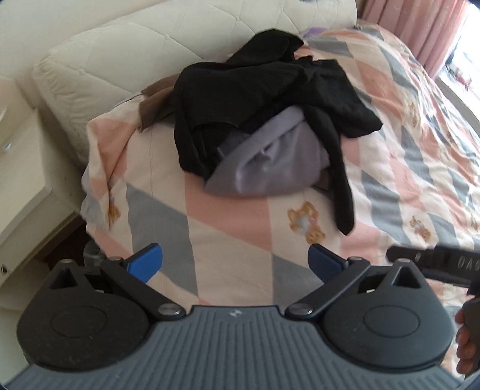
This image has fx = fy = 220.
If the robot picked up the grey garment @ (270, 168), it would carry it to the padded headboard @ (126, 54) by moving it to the left in the frame.
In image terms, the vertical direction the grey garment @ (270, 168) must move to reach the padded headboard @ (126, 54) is up.
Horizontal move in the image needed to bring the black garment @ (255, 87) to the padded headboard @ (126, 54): left.
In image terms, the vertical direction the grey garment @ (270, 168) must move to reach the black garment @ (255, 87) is up.
